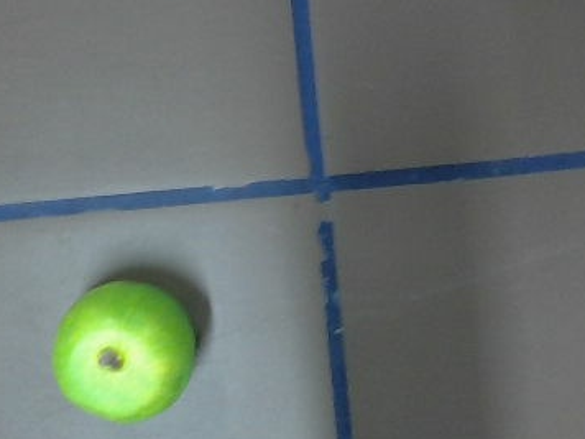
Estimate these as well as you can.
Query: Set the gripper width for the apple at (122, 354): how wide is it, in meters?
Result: 0.076 meters, roughly.
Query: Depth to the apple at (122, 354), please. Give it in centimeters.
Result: Approximately 40.4 centimeters.
